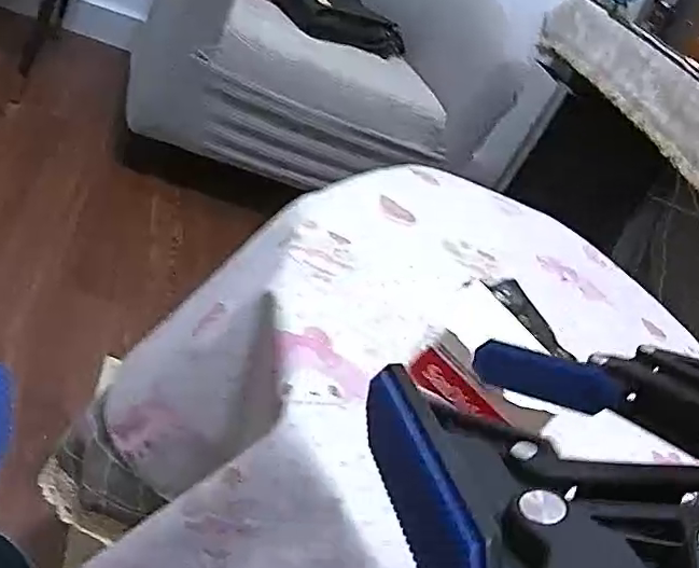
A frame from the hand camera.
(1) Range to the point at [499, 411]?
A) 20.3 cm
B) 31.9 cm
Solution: B)
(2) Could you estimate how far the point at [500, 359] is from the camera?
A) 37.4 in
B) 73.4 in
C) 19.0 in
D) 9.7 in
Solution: D)
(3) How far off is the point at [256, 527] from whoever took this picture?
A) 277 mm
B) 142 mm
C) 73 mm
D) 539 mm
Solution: A)
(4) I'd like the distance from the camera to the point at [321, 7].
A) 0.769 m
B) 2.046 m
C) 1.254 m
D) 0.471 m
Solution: C)
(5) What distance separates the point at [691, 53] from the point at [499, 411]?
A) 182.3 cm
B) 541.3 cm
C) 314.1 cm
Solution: A)
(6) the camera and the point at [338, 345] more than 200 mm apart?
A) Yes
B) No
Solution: A)
